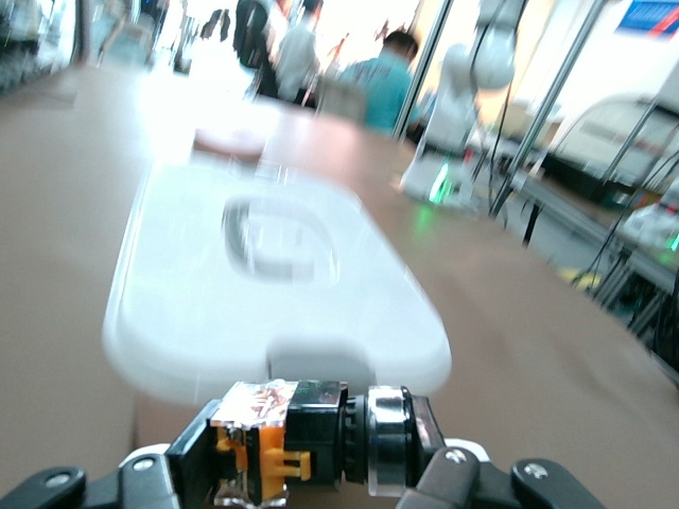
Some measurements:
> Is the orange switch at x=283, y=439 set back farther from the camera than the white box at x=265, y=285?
no
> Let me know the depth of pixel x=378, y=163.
approximately 1340 mm
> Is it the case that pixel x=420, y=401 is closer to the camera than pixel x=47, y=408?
yes
